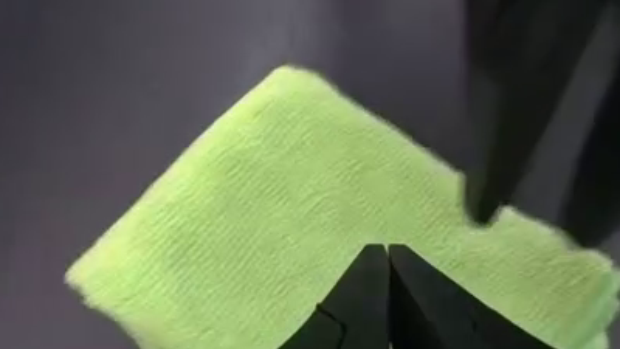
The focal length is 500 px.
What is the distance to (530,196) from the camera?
201mm

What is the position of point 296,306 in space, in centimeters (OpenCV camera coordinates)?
(-0.4, 4.6, 17.6)

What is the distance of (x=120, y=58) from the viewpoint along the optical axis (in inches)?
7.85

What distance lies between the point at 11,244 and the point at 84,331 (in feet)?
0.126

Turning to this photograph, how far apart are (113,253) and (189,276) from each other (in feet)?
0.087

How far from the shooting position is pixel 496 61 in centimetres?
11.5

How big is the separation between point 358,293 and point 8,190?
0.149 m

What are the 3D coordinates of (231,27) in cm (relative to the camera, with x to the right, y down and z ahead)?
(-3.2, -6.1, 21.1)

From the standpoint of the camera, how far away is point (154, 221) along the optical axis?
0.179 meters

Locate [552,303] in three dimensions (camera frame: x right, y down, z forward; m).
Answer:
(0.094, 0.050, 0.186)

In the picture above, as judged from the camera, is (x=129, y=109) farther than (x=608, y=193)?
Yes

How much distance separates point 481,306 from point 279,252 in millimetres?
115

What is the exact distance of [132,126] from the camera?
0.191 m

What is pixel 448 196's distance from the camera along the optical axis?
0.198 m

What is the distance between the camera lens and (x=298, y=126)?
0.199 metres

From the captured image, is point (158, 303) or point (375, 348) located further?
point (158, 303)

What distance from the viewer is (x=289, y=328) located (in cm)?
17.4

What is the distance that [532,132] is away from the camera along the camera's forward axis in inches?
4.40

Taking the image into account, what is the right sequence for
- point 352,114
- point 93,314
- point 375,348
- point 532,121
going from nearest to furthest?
point 375,348, point 532,121, point 93,314, point 352,114

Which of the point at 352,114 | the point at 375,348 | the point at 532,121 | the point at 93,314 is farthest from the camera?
the point at 352,114

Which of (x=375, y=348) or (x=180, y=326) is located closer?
(x=375, y=348)

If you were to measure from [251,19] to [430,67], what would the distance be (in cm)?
7.9
